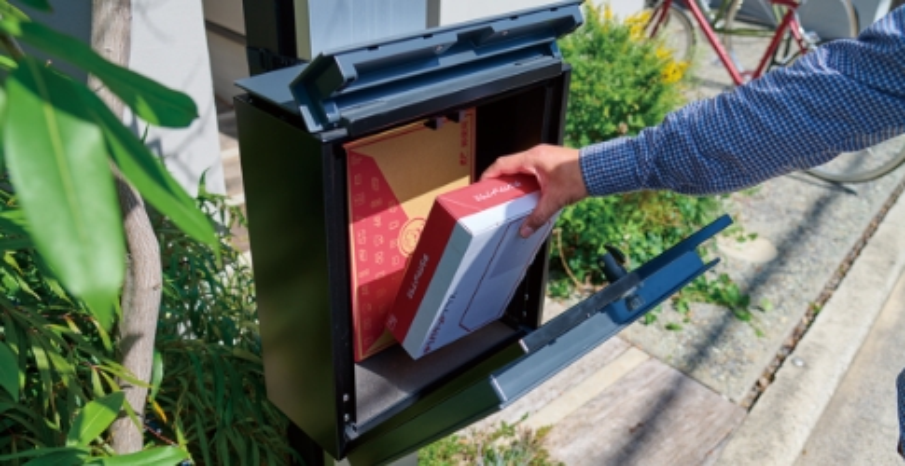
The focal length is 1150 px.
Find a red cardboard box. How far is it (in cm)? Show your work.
Position in the image: (396, 211)
Edge pixels: (355, 360), (426, 127)
Span in pixels = sqrt((426 - 355)**2 + (360 - 127)**2) = 244 px
Actual span ~ 26.6 cm
Distance = focal length * actual span / span in pixels = 1150 * 26.6 / 244 = 125.4 cm
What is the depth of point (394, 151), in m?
1.218
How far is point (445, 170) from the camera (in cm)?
129.2
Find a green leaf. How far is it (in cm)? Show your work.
Position in the image: (148, 174)
Edge pixels: (79, 88), (213, 246)
Span in pixels = sqrt((213 - 79)**2 + (246 - 88)**2) = 207 px
Actual span ~ 13.0 cm
Distance = focal length * actual span / span in pixels = 1150 * 13.0 / 207 = 72.2 cm
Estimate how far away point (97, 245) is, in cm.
69.8
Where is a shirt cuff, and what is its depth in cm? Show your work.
Position in the image: (611, 168)
Edge pixels: (579, 163), (639, 172)
Span in pixels = sqrt((639 - 579)**2 + (172 - 163)**2) = 61 px
Actual span ~ 6.3 cm
Distance = focal length * actual span / span in pixels = 1150 * 6.3 / 61 = 118.8 cm
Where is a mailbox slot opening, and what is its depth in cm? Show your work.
Position in the image: (527, 304)
Edge pixels: (362, 431), (542, 84)
Span in pixels = sqrt((542 - 362)**2 + (431 - 84)**2) = 391 px
Actual span ~ 44.9 cm
Distance = focal length * actual span / span in pixels = 1150 * 44.9 / 391 = 132.1 cm
